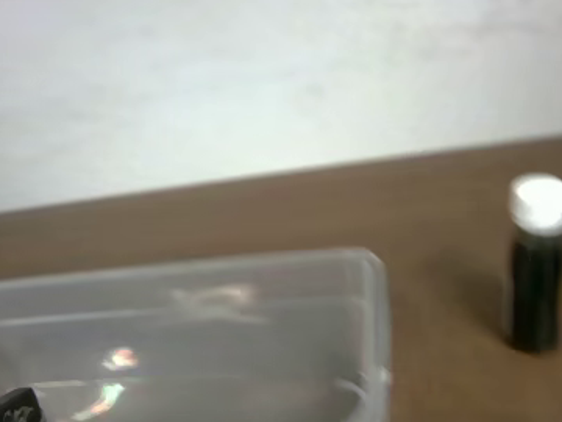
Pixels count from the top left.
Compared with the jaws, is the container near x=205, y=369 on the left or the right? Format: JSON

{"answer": "left"}

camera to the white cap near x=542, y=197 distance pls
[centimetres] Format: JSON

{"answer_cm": 28.7}

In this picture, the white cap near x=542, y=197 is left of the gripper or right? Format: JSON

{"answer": "right"}

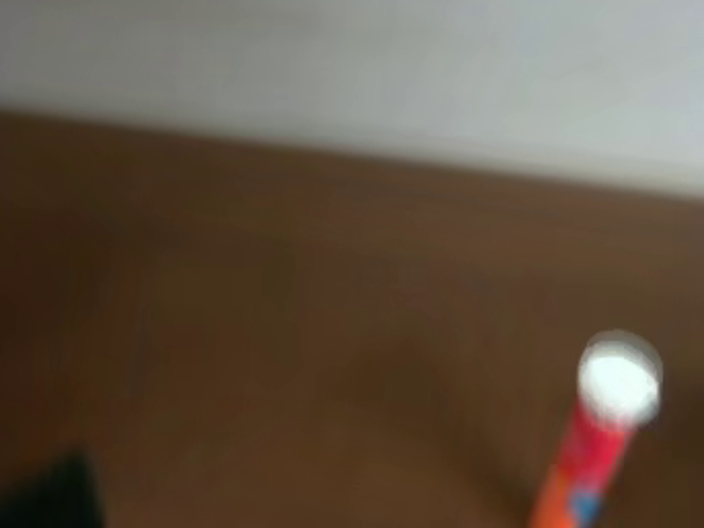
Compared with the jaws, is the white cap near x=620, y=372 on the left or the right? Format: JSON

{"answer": "right"}

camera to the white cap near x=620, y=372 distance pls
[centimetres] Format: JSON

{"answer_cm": 27.9}

